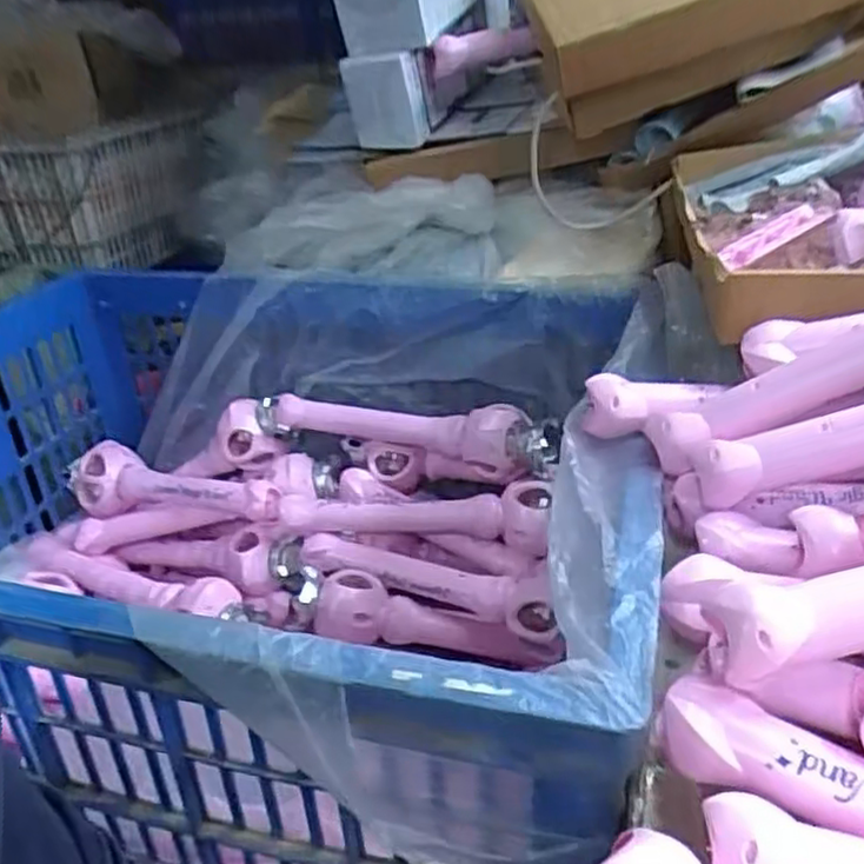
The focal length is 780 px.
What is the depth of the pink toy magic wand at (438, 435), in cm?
94.7
